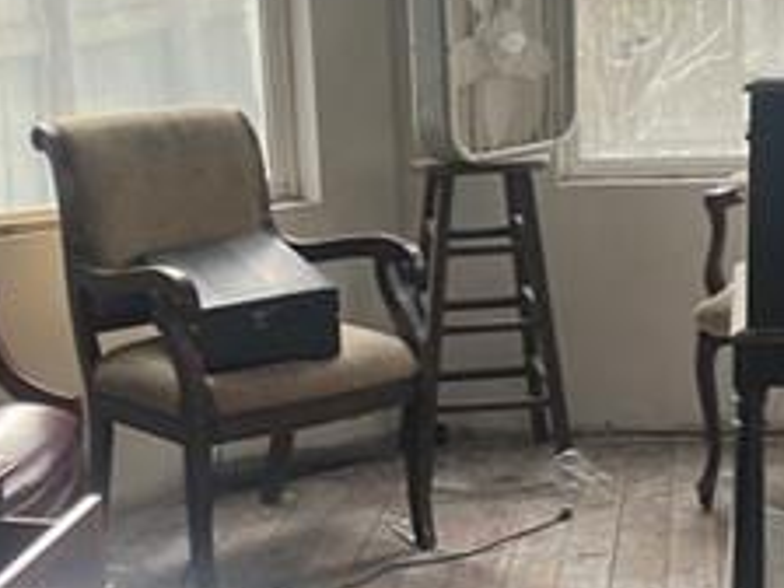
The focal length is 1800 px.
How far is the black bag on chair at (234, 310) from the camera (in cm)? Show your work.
Opposite edges: (151, 268), (319, 268)
Real size ≈ 32.7 cm
Size in the image = 319 - 151 = 168 px
Distance = focal length × real size / size in the image = 1800 × 32.7 / 168 = 350.4 cm
